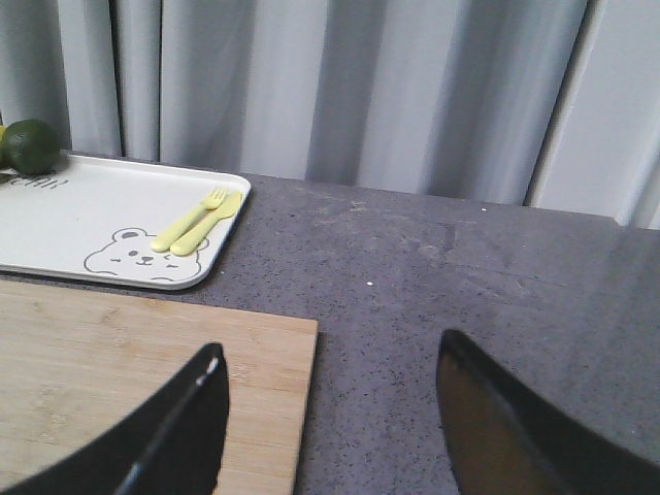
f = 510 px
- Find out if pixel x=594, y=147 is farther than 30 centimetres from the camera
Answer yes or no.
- yes
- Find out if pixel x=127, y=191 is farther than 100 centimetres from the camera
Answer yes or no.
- no
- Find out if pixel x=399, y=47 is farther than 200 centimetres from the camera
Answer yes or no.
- no
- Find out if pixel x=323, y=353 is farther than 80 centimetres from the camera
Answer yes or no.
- no
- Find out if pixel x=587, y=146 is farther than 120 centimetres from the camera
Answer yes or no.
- no
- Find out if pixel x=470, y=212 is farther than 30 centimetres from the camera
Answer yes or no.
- yes
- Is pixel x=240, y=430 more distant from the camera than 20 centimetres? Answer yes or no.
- yes
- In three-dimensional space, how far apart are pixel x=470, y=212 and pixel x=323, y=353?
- roughly 36.5 centimetres
